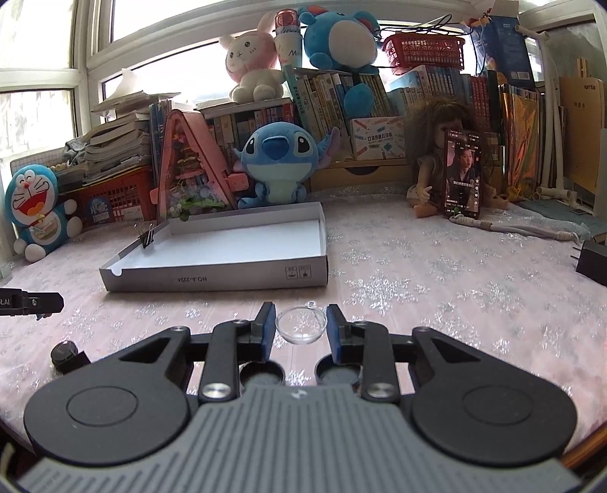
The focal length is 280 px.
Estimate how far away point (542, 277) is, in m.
0.246
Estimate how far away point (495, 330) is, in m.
0.194
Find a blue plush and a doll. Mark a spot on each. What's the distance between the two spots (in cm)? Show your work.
Blue plush: at (281, 154), depth ≈ 49.4 cm
Doll: at (426, 124), depth ≈ 47.1 cm
Gap across the image ≈ 28.6 cm
Depth gap = 49.4 - 47.1 = 2.3 cm
Distance = √(gap across the image² + depth gap²) = √(28.6² + 2.3²) = 28.7 cm
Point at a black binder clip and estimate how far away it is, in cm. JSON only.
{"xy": [146, 233], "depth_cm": 43.7}
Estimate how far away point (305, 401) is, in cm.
5.3
